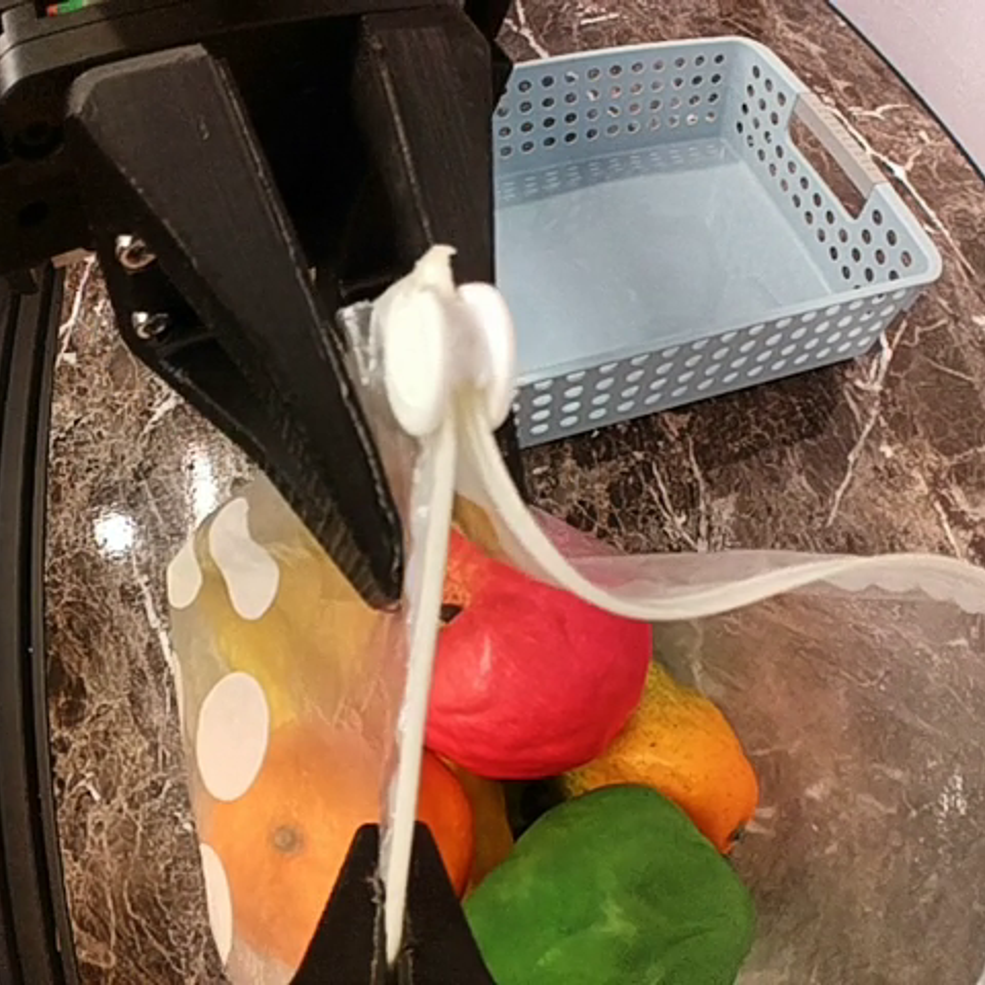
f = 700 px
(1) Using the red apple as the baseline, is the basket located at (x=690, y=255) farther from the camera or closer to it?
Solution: Farther
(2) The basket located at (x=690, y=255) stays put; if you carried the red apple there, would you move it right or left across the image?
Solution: Right
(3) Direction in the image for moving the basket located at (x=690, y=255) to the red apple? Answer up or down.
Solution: Down
